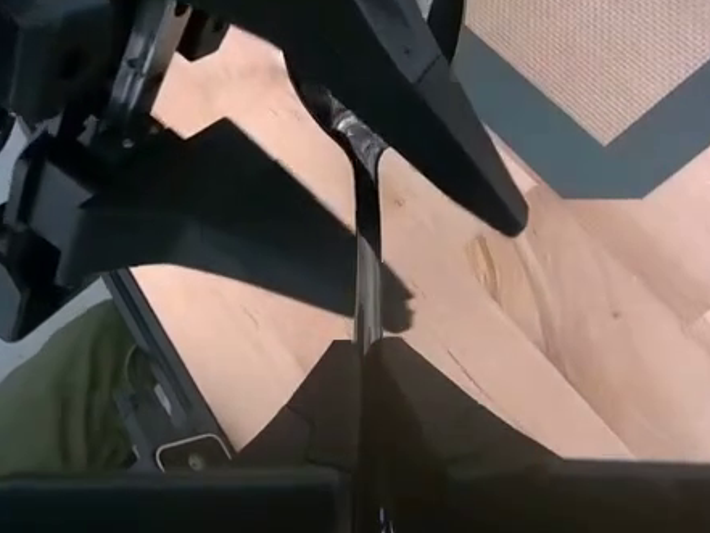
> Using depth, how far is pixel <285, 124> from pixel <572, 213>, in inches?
5.9 inches.
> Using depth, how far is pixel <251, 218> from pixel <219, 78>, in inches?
8.1 inches.
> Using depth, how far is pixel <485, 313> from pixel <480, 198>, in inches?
4.7 inches.
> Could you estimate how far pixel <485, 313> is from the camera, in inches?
9.0 inches.
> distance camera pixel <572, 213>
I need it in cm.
22.1 centimeters.
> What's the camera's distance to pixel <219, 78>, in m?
0.300 meters.
